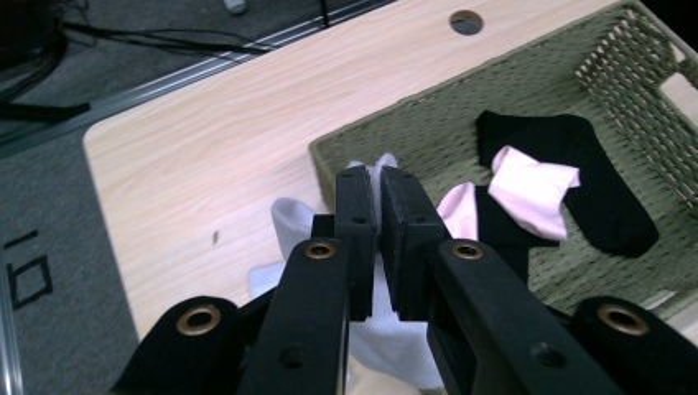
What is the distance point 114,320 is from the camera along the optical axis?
992 mm

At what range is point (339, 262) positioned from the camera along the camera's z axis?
73 mm

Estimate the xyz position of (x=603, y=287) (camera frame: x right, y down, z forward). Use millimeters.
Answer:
(277, 98, 383)

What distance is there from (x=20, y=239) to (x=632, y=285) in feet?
4.856

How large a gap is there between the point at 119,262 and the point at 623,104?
628 millimetres

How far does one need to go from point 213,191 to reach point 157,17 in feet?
4.322

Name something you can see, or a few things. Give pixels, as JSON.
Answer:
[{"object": "sock fabric", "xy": [387, 346]}]

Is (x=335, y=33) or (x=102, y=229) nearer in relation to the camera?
(x=335, y=33)

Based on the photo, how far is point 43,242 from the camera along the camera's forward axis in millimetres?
1075

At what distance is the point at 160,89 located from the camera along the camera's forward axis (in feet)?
4.148

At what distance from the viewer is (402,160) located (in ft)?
1.443

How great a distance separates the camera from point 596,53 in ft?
1.431

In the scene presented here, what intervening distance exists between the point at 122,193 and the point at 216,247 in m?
0.142

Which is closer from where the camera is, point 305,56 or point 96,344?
point 305,56

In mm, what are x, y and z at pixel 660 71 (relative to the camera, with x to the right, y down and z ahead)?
(337, -134, 379)

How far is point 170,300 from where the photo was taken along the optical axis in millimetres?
389

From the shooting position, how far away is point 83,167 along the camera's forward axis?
1162 millimetres

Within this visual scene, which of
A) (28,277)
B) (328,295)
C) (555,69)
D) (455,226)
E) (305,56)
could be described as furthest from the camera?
(28,277)
